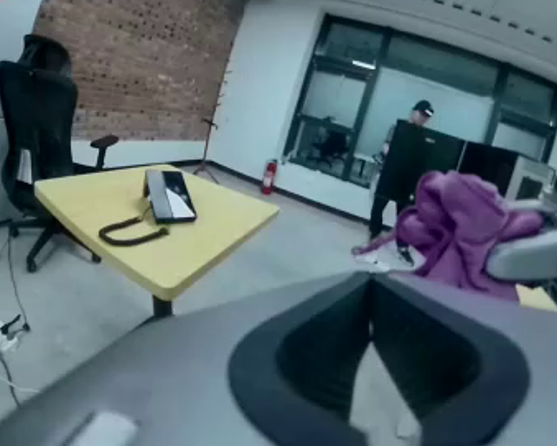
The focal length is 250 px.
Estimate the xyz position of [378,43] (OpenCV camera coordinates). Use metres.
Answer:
(1.134, -2.237, 2.394)

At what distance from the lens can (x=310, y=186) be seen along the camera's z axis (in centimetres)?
309.3

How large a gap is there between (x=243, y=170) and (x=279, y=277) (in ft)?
6.419

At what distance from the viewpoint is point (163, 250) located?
0.572 m

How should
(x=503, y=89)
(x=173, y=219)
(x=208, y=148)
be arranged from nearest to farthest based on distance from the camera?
(x=173, y=219)
(x=503, y=89)
(x=208, y=148)

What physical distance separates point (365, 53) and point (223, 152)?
230.3cm

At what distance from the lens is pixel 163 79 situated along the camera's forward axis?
2.403 metres

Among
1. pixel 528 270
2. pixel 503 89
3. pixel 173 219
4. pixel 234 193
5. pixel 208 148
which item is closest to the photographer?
pixel 528 270

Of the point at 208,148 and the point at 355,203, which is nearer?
the point at 355,203

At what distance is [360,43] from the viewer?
8.180ft

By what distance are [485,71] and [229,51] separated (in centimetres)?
340.7

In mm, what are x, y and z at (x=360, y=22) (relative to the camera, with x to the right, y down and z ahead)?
(896, -2563, 2397)

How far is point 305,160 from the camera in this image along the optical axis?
3187 millimetres

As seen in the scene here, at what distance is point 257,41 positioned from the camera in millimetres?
2760

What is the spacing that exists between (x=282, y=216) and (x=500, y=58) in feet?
10.688

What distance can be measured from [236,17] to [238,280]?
10.324ft

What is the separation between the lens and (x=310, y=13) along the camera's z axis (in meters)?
2.380

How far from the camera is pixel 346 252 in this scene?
2.205 m

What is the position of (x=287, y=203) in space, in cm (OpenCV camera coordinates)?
(10.1, -22.9, 299.4)

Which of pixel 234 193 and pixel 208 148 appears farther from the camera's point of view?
pixel 208 148

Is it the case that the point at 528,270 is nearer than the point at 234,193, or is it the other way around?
the point at 528,270

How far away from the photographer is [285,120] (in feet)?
9.728

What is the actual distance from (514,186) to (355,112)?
7.873 ft
